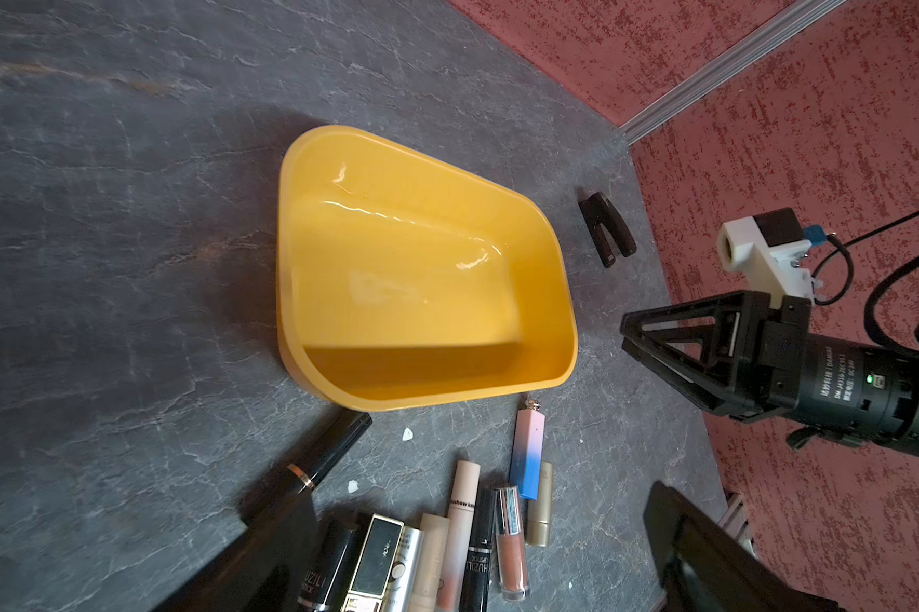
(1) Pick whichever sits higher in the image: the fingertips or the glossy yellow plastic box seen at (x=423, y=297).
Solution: The glossy yellow plastic box seen at (x=423, y=297) is higher in the image.
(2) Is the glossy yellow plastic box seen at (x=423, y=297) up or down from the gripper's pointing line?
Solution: Shift down.
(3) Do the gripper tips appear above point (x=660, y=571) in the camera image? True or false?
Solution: True.
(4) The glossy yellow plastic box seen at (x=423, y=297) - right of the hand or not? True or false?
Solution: False.
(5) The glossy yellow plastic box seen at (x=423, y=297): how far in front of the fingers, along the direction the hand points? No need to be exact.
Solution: Roughly 21 cm ahead of the tips.
